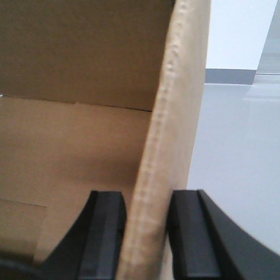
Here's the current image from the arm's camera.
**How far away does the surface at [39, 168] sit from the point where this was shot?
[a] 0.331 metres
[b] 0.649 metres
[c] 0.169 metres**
a

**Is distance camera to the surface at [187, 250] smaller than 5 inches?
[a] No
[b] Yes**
b

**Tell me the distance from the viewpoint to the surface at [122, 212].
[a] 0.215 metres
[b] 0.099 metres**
b

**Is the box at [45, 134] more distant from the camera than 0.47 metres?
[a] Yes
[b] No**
b

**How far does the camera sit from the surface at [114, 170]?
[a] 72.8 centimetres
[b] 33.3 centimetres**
b

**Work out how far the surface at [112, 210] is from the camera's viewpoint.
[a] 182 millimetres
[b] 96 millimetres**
b

